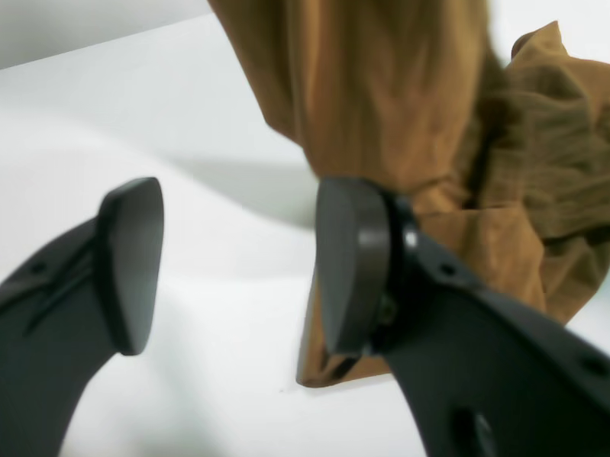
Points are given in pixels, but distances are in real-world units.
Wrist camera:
spatial distance the spot at x=122, y=114 to the spot at x=101, y=376 = 264 millimeters
depth order the spot at x=415, y=331 vs the spot at x=101, y=376 - farther = the spot at x=101, y=376
the spot at x=463, y=175 to the spot at x=415, y=331 straight line = 218 millimeters
the spot at x=3, y=37 depth value = 533 millimeters
farther from lens, the spot at x=63, y=375 or the spot at x=122, y=114 = the spot at x=122, y=114
the spot at x=235, y=233 distance to camera = 285 millimeters
the spot at x=463, y=175 depth (from camera) = 284 millimeters
